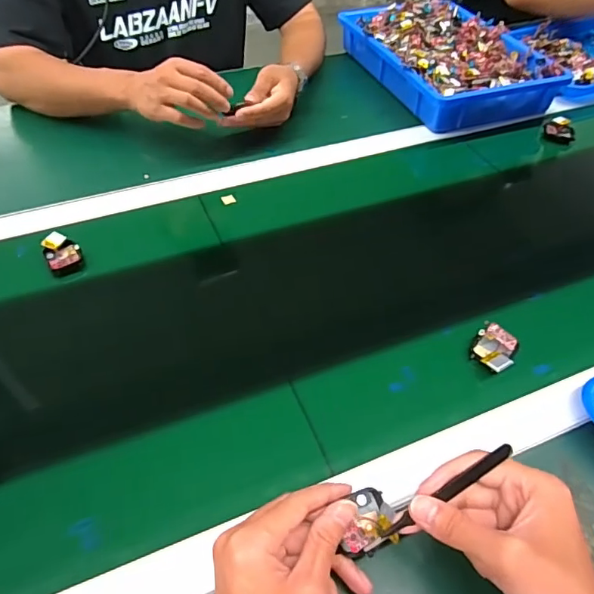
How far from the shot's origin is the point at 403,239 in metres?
1.539

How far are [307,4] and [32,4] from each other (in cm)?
44.3

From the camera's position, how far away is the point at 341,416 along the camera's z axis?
1.411ft

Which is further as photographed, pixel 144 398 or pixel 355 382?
pixel 144 398

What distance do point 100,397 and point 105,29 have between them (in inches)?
23.78

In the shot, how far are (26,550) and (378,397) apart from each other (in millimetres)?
309

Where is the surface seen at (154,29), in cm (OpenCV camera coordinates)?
(-24.3, -45.7, 81.0)

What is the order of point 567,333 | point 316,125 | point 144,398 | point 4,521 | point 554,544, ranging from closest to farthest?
point 554,544, point 4,521, point 567,333, point 316,125, point 144,398

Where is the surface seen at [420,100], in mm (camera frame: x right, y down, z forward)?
(187, -297, 718)

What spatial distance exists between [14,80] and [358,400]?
0.670 m

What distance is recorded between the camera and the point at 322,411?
431 mm

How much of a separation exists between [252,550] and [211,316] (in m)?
0.682

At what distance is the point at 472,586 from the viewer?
1.099ft

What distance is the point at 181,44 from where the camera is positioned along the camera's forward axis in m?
0.846

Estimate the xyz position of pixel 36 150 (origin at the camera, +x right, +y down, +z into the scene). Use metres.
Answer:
(-0.401, -0.225, 0.731)

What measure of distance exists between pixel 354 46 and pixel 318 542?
2.775ft

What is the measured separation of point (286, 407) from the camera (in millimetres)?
430

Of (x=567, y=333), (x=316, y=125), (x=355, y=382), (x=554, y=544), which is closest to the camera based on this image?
(x=554, y=544)

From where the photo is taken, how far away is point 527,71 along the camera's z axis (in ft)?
2.503

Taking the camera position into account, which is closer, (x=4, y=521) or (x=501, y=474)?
(x=501, y=474)

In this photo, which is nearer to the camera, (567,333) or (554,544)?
(554,544)

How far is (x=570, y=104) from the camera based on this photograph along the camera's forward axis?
0.796 meters

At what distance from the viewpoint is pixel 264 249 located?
101.7cm
